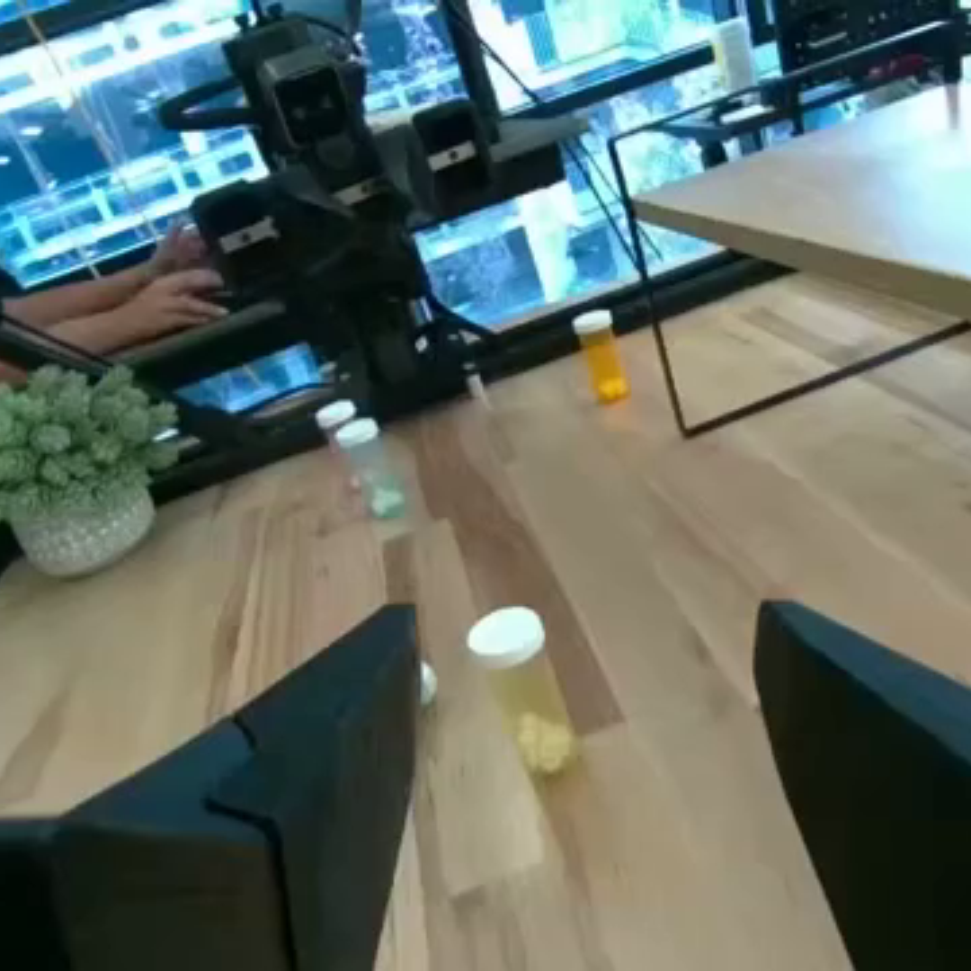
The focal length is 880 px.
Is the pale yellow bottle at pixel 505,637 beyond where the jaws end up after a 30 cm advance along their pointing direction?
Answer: nope
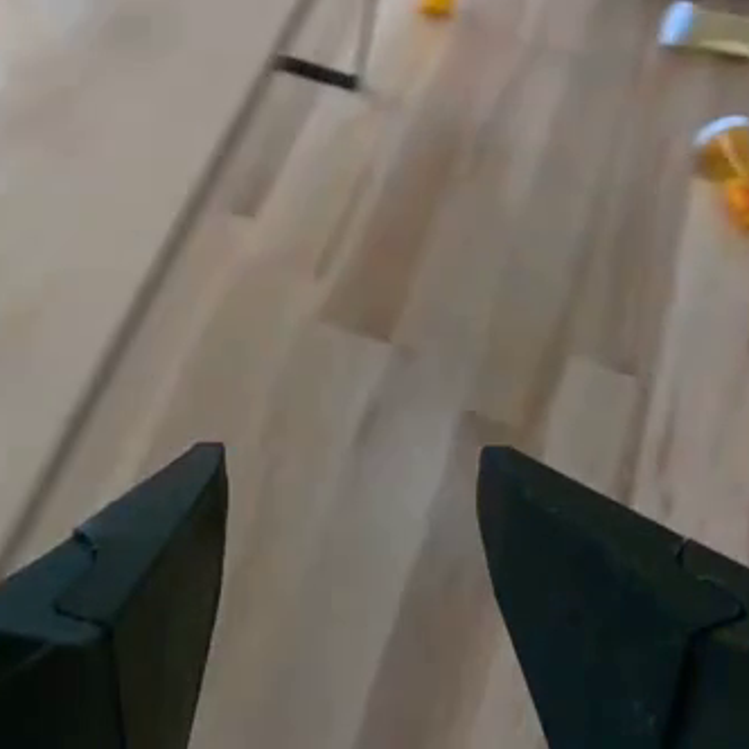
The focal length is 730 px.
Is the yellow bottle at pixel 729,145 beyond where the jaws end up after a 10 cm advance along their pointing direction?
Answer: yep
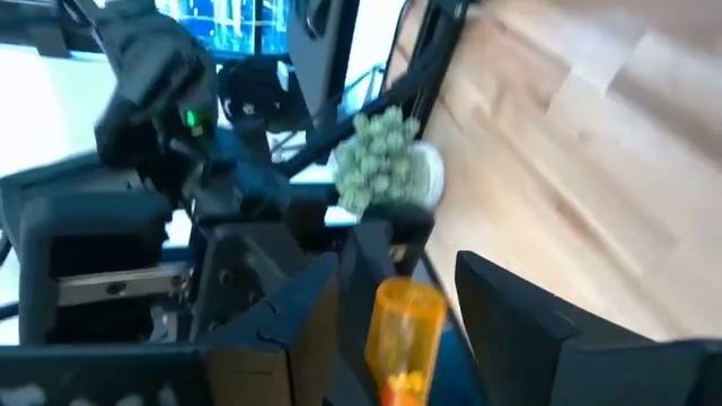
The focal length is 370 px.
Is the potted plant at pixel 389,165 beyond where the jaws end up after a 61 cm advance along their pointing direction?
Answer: nope
